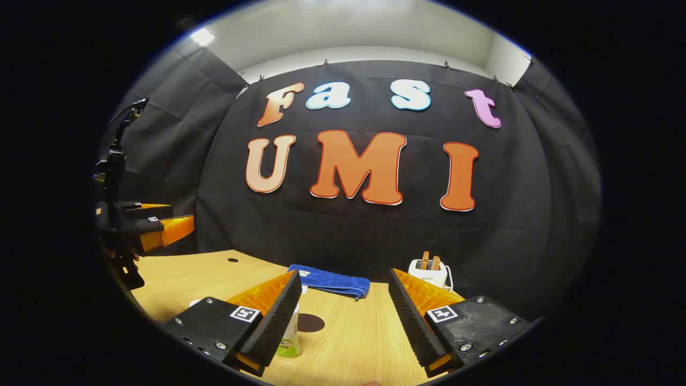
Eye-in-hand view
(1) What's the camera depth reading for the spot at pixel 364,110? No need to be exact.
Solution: About 24in
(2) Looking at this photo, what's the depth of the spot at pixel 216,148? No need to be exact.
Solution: About 32in
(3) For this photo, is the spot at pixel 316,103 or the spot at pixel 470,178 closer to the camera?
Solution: The spot at pixel 470,178
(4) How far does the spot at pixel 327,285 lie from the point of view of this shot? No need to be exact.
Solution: About 18in
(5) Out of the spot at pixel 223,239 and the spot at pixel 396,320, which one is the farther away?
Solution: The spot at pixel 223,239
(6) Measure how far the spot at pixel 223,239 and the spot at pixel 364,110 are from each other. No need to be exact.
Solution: About 37in
